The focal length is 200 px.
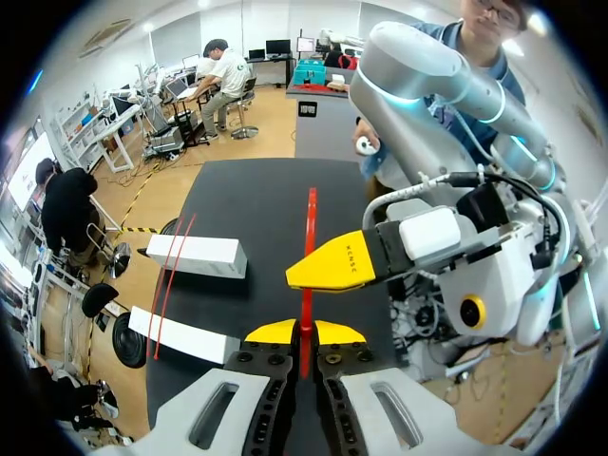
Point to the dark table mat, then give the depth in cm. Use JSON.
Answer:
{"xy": [257, 210], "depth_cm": 65.3}

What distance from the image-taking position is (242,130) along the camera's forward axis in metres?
2.253

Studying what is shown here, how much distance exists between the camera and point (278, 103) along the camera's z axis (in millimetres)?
3028

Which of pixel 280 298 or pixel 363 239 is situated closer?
pixel 363 239

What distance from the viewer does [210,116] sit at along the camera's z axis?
1891 millimetres

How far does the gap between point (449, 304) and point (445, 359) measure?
1.059 m

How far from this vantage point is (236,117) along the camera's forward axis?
8.707 feet

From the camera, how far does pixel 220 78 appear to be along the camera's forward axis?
1439 mm

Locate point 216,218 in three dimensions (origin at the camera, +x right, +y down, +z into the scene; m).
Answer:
(-0.308, -0.053, 0.623)

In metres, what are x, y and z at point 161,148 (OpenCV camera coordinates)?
(-1.919, -1.130, 1.942)

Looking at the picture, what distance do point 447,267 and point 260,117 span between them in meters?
3.216

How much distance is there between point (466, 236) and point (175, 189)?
2307mm

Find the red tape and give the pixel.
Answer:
(311, 238)

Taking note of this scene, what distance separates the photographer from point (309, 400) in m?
0.359

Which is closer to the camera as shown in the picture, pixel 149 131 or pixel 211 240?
pixel 211 240

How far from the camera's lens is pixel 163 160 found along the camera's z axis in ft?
6.700

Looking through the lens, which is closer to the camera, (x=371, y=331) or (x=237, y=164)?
(x=371, y=331)

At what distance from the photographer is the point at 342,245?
10.3 centimetres

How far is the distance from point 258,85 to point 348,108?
11.839ft
